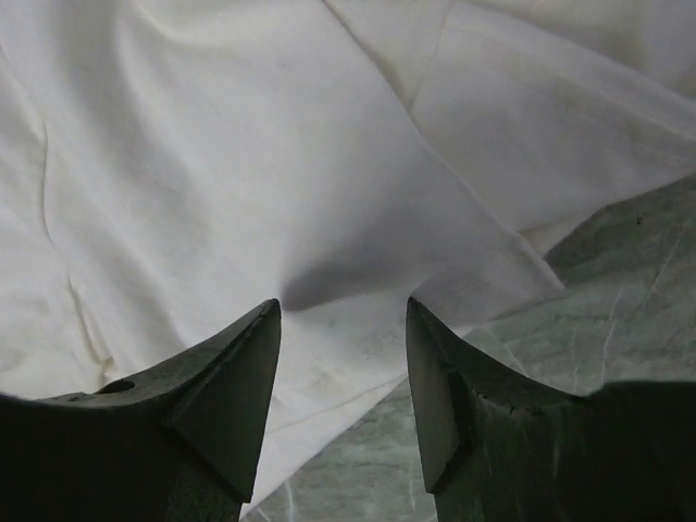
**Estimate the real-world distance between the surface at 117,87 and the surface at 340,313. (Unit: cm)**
Roughly 11.2 centimeters.

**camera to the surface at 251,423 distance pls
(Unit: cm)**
Somewhere near 11.0 centimeters.

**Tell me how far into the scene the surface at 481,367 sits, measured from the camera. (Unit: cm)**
The surface at 481,367 sits about 8.8 centimeters away.

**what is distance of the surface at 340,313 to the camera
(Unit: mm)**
It's roughly 168 millimeters from the lens.

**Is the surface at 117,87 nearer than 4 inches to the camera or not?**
No

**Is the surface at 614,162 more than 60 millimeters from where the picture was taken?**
Yes

